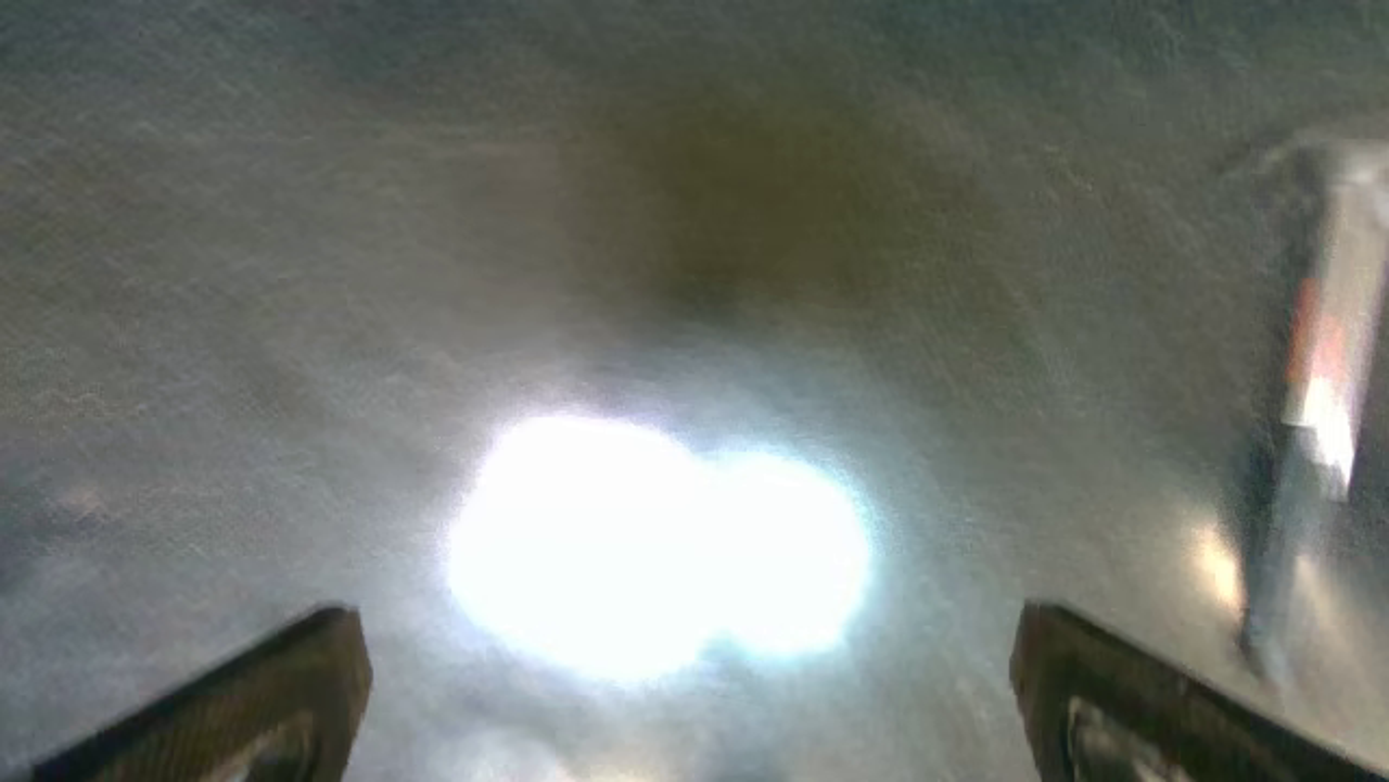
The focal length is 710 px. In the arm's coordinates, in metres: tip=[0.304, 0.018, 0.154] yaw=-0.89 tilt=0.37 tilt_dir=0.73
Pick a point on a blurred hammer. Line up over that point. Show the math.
Blurred hammer: pixel (1309, 424)
Spot straight below the gripper: (704, 429)
Error right in the picture ≈ 0.210 m
Error up in the picture ≈ 0.008 m
Picture right, in the arm's axes = (cos(yaw), sin(yaw)) = (cos(-0.89), sin(-0.89)) = (0.629, -0.777)
Picture up, in the arm's axes = (-sin(yaw), cos(yaw)) = (0.777, 0.629)
Move = error right × picture right + error up × picture up = 0.210 × (0.629, -0.777) + 0.008 × (0.777, 0.629) = (0.138, -0.158) m
Goal = tip + move = (0.304, 0.018) + (0.138, -0.158) = (0.442, -0.140) m
Distance to move = √(0.138² + (-0.158)²) = 0.210 m
Lined up before moving (within 0.02 m)? 0.210 ≥ 0.02, so no
